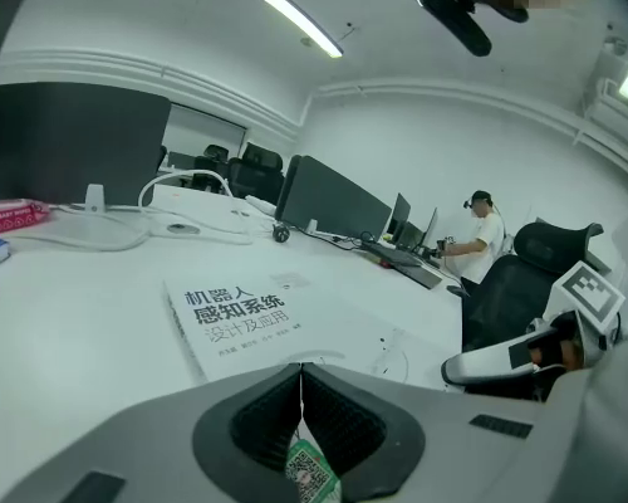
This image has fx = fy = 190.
Q: Of point (236,257) and point (325,170), which lies nearer to the camera?
A: point (236,257)
Q: Would point (393,169) be more than 3.5 m from the camera in this shot?
A: No.
Q: Which one is closer to the lens, point (406,209) or point (387,108), in this image?
A: point (406,209)
Q: Give me the range from the camera to point (200,322). (in metres) Leave out the unit.
A: 0.140
Q: Range to point (224,389) (metres)? Leave out the unit.
A: 0.062
Q: Point (236,257) to point (325,170), how far (metres)? Leave out the unit.
A: 0.494
Q: Roughly how far is point (406,209) from point (387,108) in the actual scene (metres)? Leave out the unit.
A: 1.823
